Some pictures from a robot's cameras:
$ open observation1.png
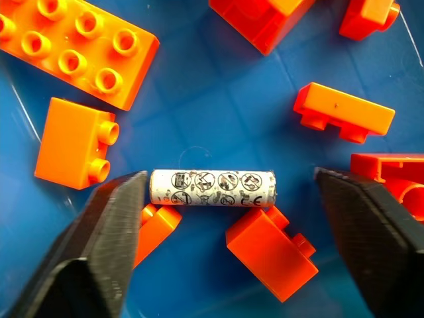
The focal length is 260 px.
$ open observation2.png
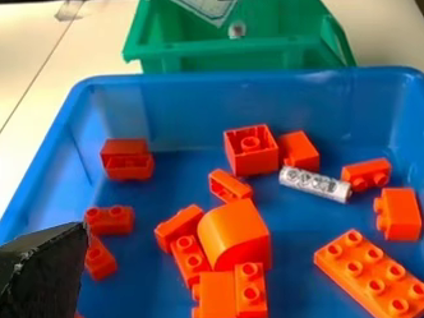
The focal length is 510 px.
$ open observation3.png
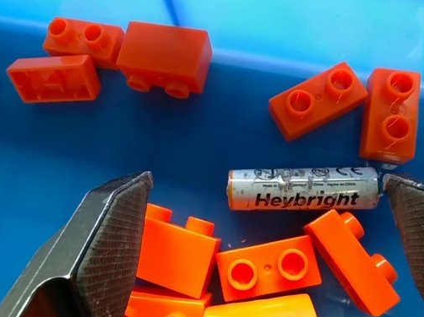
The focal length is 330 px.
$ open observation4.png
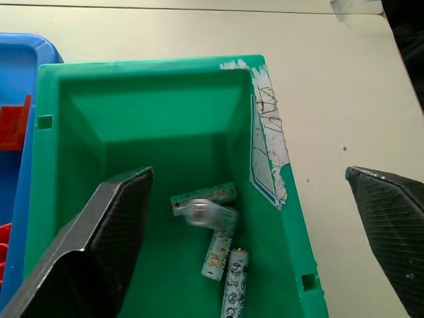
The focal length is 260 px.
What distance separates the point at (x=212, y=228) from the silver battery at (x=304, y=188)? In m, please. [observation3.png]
0.036 meters
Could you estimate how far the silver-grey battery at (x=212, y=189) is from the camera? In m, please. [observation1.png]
0.097 meters
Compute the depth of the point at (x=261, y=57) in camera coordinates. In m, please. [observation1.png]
0.104 meters
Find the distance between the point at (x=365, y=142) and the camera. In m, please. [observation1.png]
0.105 meters
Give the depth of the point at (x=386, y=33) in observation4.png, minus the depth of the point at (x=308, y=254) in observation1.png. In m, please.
0.219 meters
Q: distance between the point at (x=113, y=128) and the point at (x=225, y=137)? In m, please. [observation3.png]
0.048 meters
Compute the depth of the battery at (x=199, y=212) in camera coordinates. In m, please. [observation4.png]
0.180 meters
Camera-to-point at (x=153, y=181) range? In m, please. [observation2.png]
0.348 meters
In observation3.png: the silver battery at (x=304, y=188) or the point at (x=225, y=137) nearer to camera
the silver battery at (x=304, y=188)
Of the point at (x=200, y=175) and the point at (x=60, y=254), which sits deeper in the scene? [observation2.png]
the point at (x=200, y=175)
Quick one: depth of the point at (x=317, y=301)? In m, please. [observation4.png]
0.113 meters
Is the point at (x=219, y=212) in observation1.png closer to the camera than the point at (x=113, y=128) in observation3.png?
yes
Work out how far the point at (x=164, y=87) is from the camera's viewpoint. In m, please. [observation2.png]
0.350 meters
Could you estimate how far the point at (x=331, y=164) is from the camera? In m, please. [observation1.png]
0.106 meters
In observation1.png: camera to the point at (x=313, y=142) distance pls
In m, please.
0.106 meters
